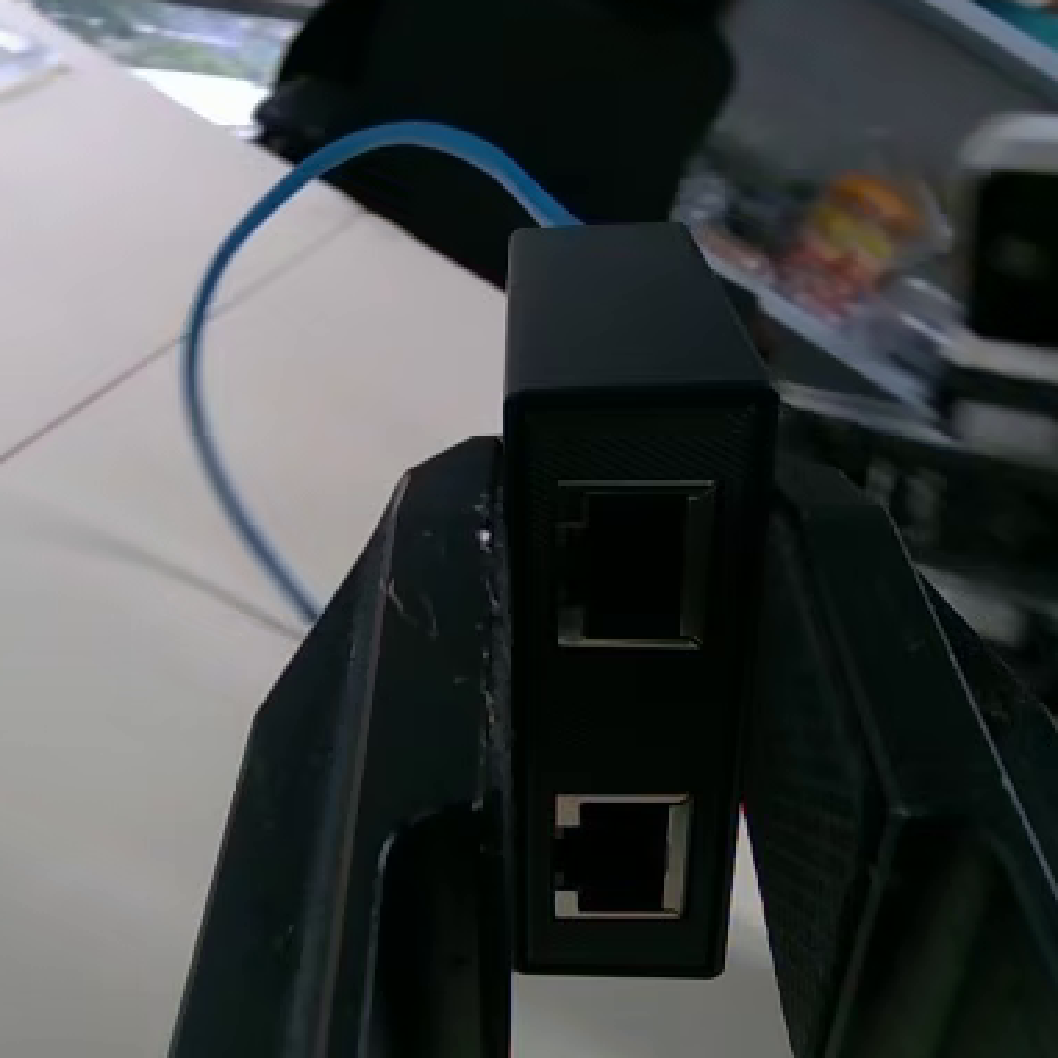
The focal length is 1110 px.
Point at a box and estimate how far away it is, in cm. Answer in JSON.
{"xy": [626, 684], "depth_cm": 8.4}
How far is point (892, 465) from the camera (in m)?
0.209
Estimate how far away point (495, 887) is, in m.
0.060
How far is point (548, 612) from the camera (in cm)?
8.3
